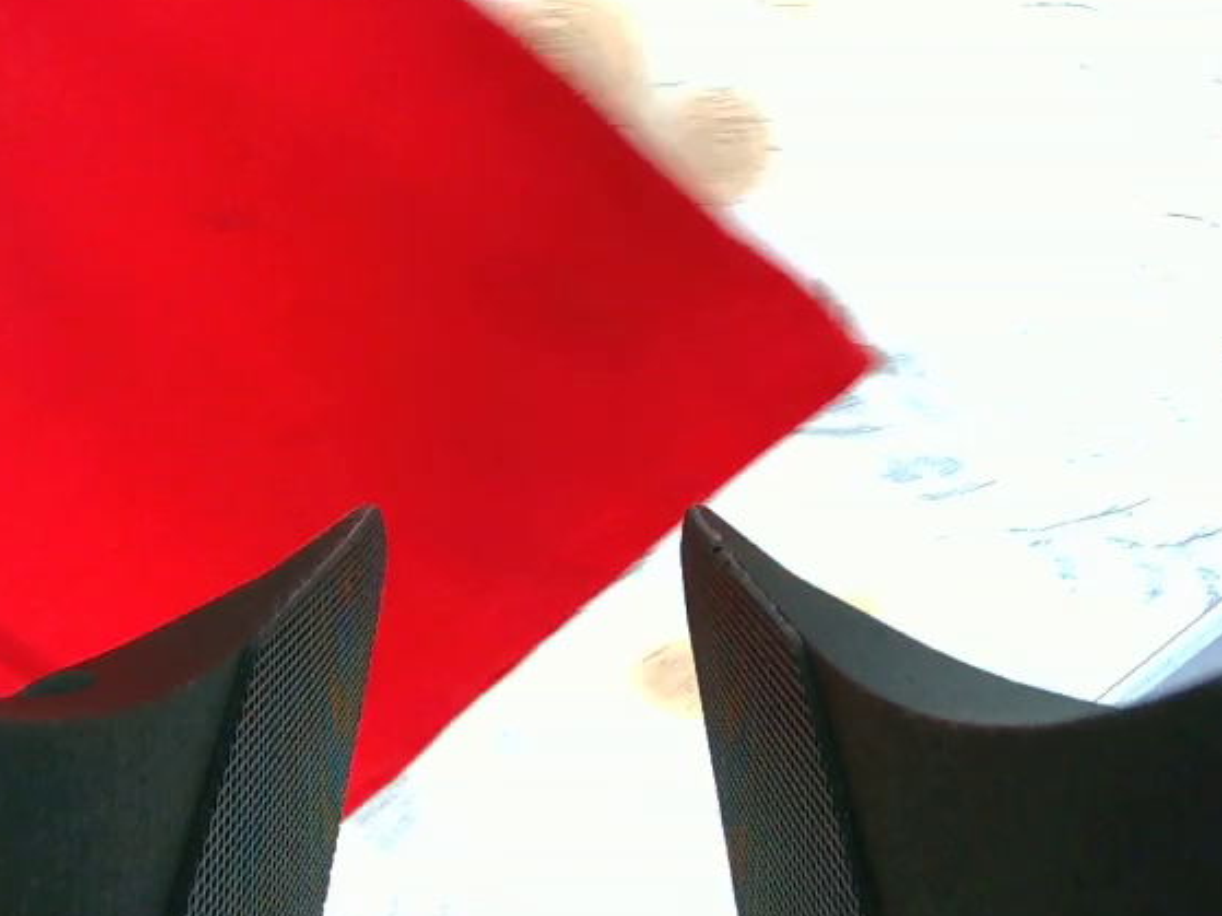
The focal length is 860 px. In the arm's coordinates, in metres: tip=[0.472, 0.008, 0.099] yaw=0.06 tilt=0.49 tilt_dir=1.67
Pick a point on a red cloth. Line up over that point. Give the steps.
Red cloth: pixel (235, 245)
Where the gripper would land: (540, 367)
Error right in the image ≈ -0.077 m
Error up in the image ≈ 0.032 m
Image right, in the arm's axes = (cos(yaw), sin(yaw)) = (cos(0.06), sin(0.06)) = (0.998, 0.060)
Image up, in the arm's axes = (-sin(yaw), cos(yaw)) = (-0.060, 0.998)
Move = error right × image right + error up × image up = -0.077 × (0.998, 0.060) + 0.032 × (-0.060, 0.998) = (-0.079, 0.027) m
Goal = tip + move = (0.472, 0.008) + (-0.079, 0.027) = (0.393, 0.035) m
Length of the move = √((-0.079)² + 0.027²) = 0.083 m
Lined up before the move (within 0.02 m)? 0.083 ≥ 0.02, so no
